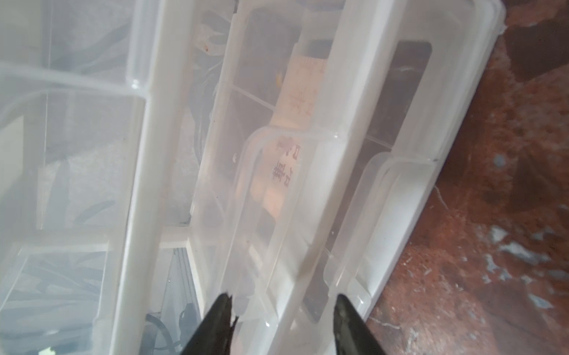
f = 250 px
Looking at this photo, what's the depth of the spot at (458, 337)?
Roughly 12.4 cm.
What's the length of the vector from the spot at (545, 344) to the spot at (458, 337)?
Roughly 3.1 cm.
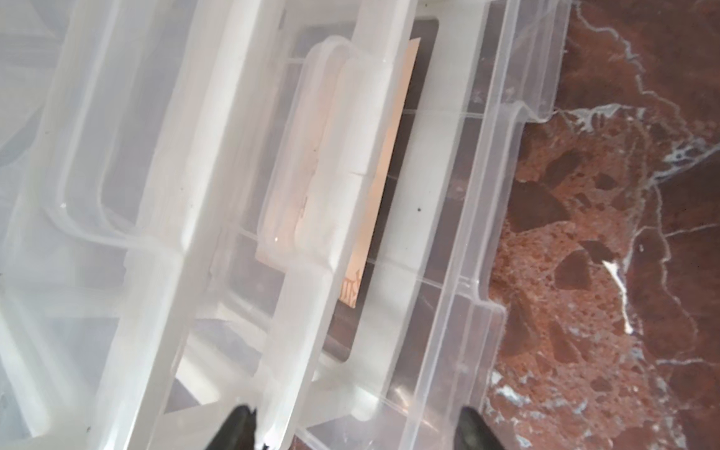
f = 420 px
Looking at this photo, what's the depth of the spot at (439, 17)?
Roughly 24.1 cm.
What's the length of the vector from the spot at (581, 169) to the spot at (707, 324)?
Roughly 7.0 cm.
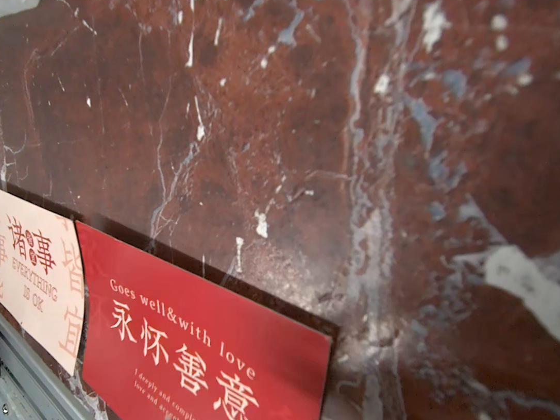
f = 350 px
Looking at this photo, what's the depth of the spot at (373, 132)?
Roughly 9.7 cm.
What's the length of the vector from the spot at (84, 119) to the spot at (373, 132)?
Roughly 15.0 cm.
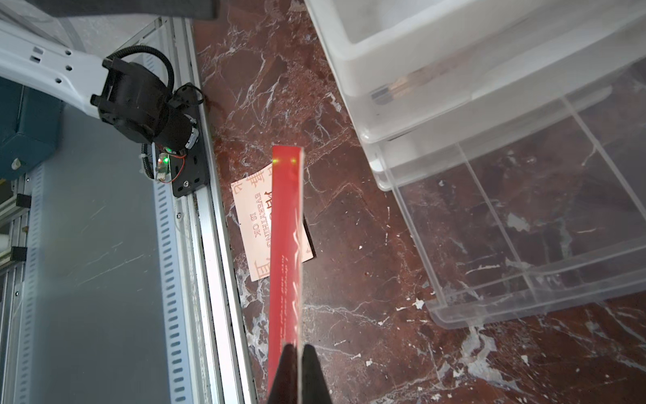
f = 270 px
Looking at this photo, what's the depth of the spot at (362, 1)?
Roughly 16.3 cm.
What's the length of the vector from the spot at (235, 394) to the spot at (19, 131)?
Roughly 66.0 cm.
